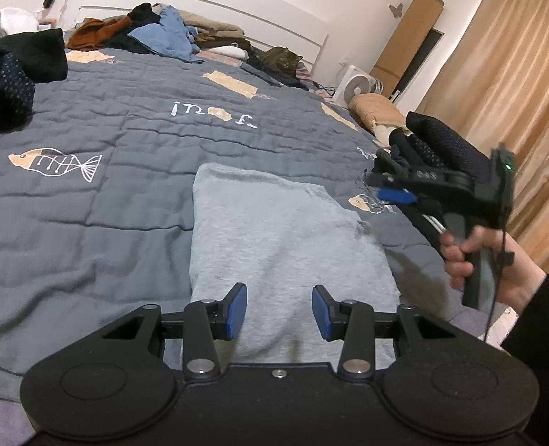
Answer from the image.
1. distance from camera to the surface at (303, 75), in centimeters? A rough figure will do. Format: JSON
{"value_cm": 164}
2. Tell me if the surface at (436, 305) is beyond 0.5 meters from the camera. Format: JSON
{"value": false}
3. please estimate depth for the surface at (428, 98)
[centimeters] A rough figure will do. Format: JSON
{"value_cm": 150}
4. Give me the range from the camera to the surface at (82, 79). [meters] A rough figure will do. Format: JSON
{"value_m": 0.42}
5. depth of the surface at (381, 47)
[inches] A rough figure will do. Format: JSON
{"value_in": 70}
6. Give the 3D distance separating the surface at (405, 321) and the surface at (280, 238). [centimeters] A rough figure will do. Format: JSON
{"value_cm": 18}
